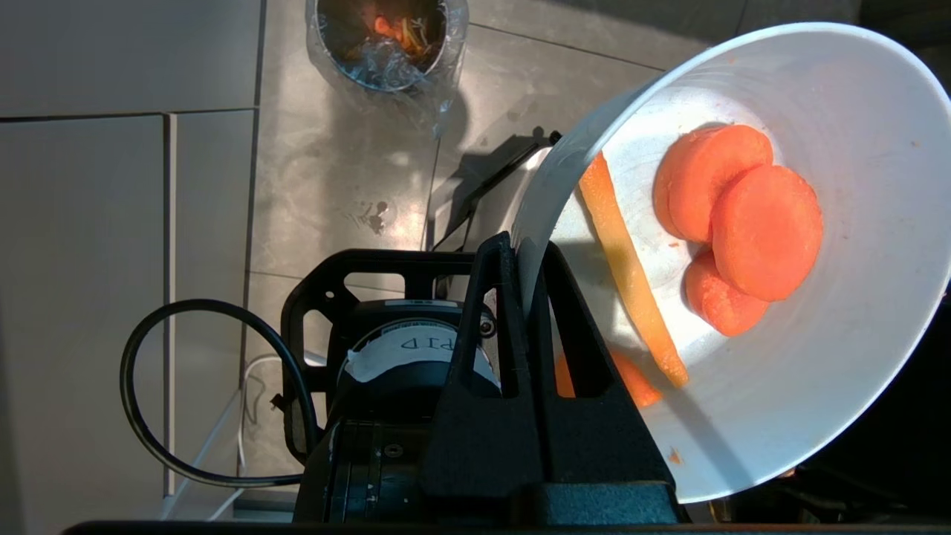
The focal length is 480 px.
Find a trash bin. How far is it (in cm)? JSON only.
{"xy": [387, 45], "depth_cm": 70.2}
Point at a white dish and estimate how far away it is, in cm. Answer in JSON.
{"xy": [855, 311], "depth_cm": 18.9}
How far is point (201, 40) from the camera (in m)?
0.606
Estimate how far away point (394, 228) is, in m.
1.052
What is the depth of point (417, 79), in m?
0.694
